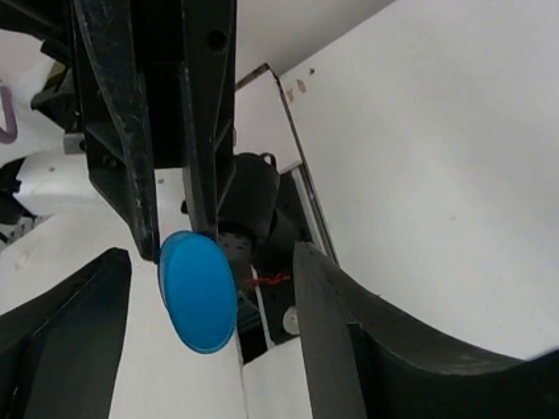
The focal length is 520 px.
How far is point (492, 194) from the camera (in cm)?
46.4
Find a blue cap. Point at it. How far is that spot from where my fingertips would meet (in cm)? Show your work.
Where the fingertips would meet: at (211, 256), depth ~ 14.9 cm
Blue cap: at (197, 291), depth ~ 11.7 cm
Ahead = object depth - fingertip depth = 11.7 - 14.9 = -3.2 cm
Right of the fingertips ~ -0.2 cm
Down from the fingertips ~ 0.4 cm
Straight-line distance = sqrt(ahead**2 + right**2 + down**2) = sqrt((-3.2)**2 + (-0.2)**2 + 0.4**2) = 3.2 cm
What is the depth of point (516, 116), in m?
0.487
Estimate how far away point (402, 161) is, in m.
0.540
